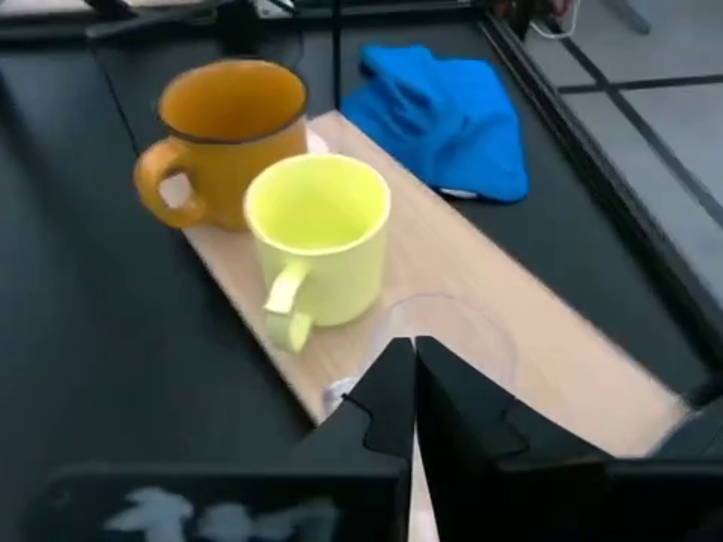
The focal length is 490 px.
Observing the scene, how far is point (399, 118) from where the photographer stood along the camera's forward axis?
53.0 centimetres

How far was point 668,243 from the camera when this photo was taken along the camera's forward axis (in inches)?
17.43

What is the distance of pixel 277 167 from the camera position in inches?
11.91

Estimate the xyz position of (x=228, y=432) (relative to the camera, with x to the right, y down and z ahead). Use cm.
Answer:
(-9.1, 11.1, 33.2)

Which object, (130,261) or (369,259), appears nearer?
(369,259)

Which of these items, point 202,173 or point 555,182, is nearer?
point 202,173

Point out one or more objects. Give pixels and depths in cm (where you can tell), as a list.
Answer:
- orange-brown mug [229, 112]: 38.0 cm
- yellow mug [317, 234]: 34.5 cm
- clear cup [449, 339]

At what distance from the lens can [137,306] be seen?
401 mm

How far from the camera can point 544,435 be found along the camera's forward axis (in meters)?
0.062

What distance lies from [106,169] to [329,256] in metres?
0.353

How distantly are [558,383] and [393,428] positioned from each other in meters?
0.277

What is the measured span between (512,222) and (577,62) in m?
2.044

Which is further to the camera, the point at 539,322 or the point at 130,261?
the point at 130,261

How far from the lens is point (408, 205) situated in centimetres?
41.2

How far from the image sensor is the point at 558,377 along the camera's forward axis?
31.1 centimetres

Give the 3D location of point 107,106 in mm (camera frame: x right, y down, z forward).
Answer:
(-297, -193, 569)

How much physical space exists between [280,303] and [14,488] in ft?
0.725

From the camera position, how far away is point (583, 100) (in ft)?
6.463
